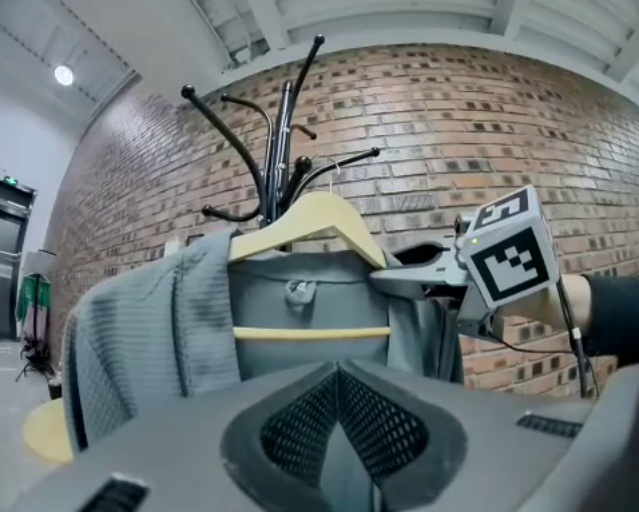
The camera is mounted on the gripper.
Q: please estimate depth for the surface at (384,342)
[meters] A rough figure will do.
A: 0.22 meters
Q: Let me know the depth of the surface at (411,392). [meters] A rough figure will do.
A: 0.06 meters
Q: I'd like the distance from the camera to the surface at (274,137). [meters] A rough figure will do.
A: 0.39 meters
Q: distance from camera to the surface at (205,94) (meters)? A rough figure will do.
A: 1.21 meters
Q: Tell me the distance from the camera to the surface at (501,247). [meters] A rough figure will do.
A: 0.12 meters
Q: Please report the distance between the lens and the surface at (378,431). [meters] A rough figure will do.
A: 0.07 meters
Q: what depth is the surface at (425,119) at
[meters] A rough figure will do.
A: 0.64 meters
Q: Between the surface at (501,247) and the surface at (378,431), what's the distance (meters)? A rough figure will do.
A: 0.15 meters
